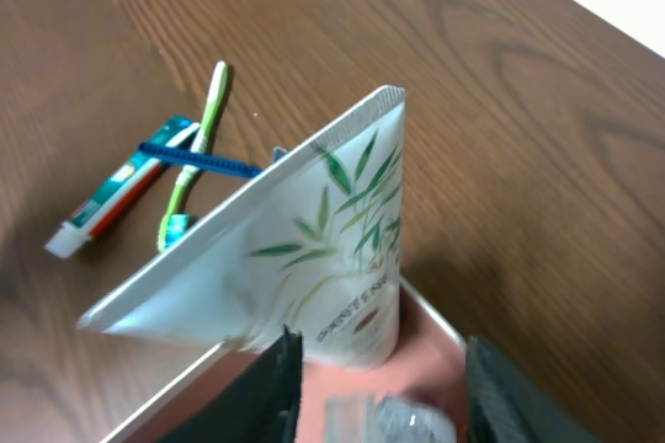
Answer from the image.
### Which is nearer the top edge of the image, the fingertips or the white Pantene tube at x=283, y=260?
the white Pantene tube at x=283, y=260

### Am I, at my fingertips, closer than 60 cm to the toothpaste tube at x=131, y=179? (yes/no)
yes

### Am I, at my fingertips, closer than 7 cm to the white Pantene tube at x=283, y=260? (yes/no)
yes

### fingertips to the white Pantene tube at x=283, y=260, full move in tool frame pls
left: 2.4 cm, then up: 2.3 cm, then forward: 1.1 cm

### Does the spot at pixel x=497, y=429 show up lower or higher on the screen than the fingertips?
lower

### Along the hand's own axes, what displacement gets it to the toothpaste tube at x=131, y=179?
left: 20.1 cm, then down: 3.0 cm, then forward: 22.5 cm

